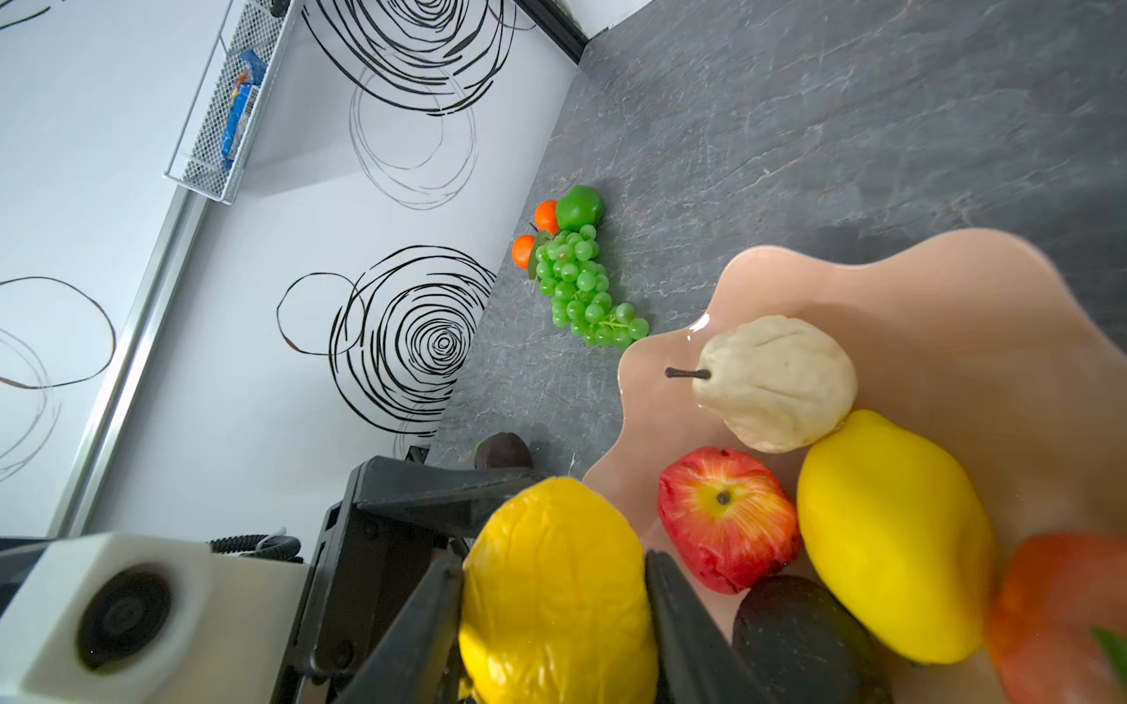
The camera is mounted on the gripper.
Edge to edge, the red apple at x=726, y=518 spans 57 mm.
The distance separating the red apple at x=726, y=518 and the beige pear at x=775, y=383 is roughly 65 mm.
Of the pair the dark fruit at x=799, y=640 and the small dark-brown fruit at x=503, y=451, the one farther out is the small dark-brown fruit.
